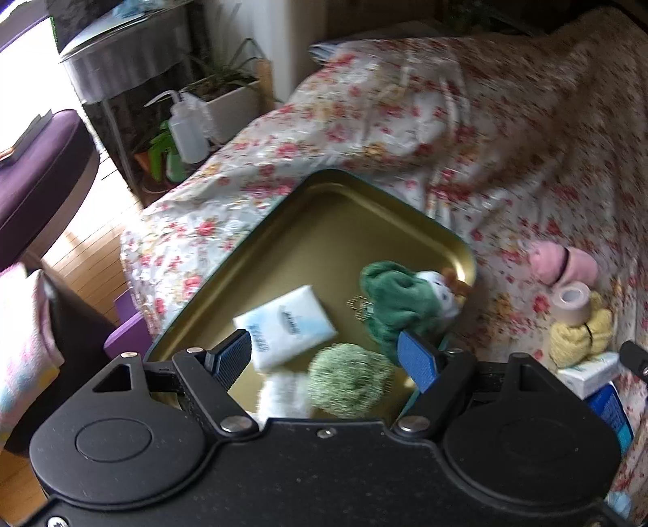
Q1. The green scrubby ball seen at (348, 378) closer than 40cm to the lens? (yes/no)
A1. Yes.

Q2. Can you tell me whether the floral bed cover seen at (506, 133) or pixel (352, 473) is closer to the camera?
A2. Pixel (352, 473).

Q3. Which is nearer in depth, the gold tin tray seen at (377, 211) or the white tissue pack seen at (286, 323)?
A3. The white tissue pack.

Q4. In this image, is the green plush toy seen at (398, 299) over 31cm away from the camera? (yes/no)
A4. No.

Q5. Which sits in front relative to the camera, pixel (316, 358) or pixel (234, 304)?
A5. Pixel (316, 358).

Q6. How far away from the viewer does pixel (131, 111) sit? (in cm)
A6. About 71.7cm.

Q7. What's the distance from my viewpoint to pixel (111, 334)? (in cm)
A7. About 45.4cm.

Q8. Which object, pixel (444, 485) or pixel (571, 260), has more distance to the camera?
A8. Pixel (571, 260).

